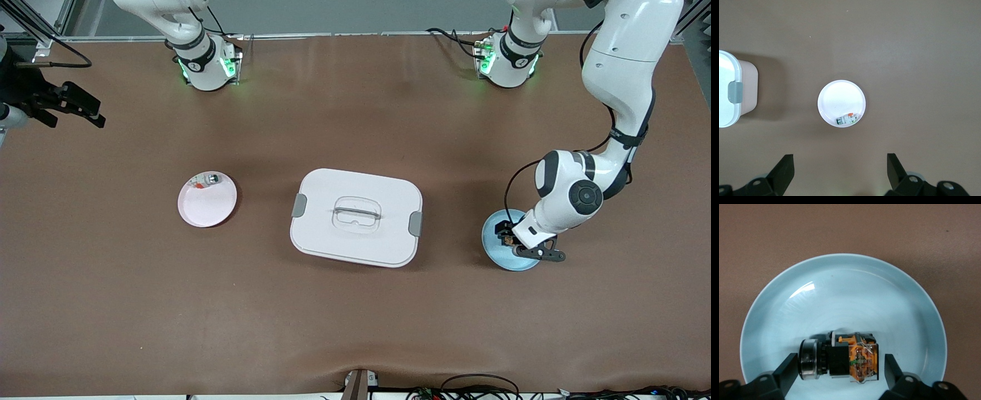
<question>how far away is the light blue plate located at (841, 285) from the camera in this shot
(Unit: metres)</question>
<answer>roughly 0.145 m</answer>
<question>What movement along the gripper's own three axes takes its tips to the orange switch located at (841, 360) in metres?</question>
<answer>right: 0.003 m, up: 0.018 m, back: 0.032 m</answer>
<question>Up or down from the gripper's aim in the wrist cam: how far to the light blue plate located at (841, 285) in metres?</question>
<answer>up: 0.080 m</answer>
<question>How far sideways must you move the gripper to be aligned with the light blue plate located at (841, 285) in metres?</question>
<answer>right: 0.002 m</answer>
